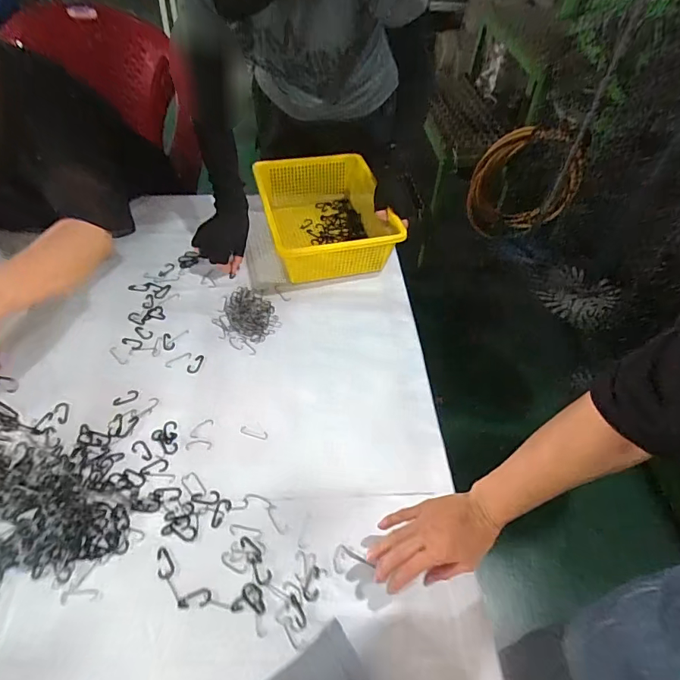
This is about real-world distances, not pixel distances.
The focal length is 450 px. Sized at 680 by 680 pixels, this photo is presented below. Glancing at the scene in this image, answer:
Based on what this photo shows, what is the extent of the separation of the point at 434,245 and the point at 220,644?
5.169ft

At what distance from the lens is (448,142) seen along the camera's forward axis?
1407mm

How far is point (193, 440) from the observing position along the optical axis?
25.71 inches

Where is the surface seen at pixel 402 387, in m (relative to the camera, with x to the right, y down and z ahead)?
(0.102, 0.077, 0.728)

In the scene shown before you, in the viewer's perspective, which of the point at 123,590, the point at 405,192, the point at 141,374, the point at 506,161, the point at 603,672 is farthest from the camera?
the point at 405,192

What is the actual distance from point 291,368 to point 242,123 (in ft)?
2.289

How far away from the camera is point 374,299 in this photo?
33.53 inches

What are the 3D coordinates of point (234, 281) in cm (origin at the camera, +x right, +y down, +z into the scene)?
(-19.8, -11.0, 85.3)

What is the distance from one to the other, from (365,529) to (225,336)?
1.277 ft

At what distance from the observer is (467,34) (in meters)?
1.708

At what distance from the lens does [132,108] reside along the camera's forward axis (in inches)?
52.86

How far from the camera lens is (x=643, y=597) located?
0.447m

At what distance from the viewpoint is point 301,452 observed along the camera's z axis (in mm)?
656

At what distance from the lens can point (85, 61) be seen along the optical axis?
1251 millimetres

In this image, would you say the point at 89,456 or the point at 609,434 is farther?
the point at 89,456

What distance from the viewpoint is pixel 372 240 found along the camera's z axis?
0.792 m

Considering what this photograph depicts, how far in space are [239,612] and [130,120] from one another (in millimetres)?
1414

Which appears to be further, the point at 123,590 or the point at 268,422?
the point at 268,422

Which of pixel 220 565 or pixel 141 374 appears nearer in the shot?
pixel 220 565

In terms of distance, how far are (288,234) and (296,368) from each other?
12.99 inches

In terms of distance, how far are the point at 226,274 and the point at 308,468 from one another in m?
0.412

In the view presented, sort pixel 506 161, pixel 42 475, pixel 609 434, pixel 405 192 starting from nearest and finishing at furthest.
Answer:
pixel 609 434, pixel 42 475, pixel 506 161, pixel 405 192

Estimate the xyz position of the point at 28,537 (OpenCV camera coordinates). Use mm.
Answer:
(-383, 243, 562)
